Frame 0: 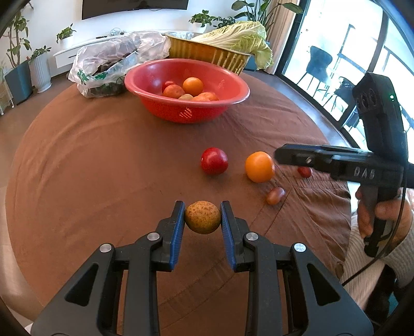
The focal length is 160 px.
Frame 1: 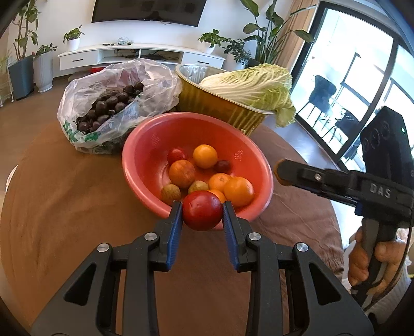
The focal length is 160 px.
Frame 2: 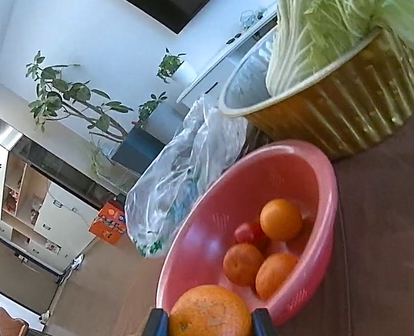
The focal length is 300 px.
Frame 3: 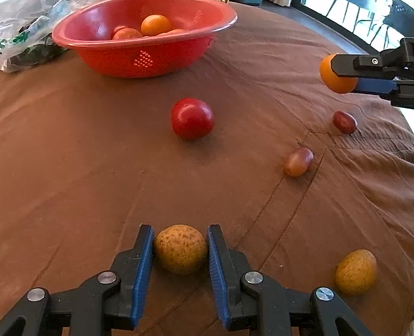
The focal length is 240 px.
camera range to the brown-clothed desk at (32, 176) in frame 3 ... 14.1 cm
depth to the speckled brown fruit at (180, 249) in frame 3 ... 10.6 cm
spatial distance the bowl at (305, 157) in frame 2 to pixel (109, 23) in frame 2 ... 244.9 cm
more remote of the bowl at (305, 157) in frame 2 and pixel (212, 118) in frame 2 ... pixel (212, 118) in frame 2
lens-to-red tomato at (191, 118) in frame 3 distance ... 15.6 cm
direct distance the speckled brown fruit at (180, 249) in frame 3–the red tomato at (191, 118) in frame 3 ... 8.7 cm
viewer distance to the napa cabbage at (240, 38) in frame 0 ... 26.7 cm
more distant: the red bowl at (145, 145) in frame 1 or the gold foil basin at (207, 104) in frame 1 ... the gold foil basin
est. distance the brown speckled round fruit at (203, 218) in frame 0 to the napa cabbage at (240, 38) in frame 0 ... 36.8 cm
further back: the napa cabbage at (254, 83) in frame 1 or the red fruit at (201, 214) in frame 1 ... the napa cabbage
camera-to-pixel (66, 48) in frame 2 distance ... 236.2 cm
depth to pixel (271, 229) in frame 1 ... 21.3 cm
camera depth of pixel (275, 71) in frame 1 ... 26.4 cm
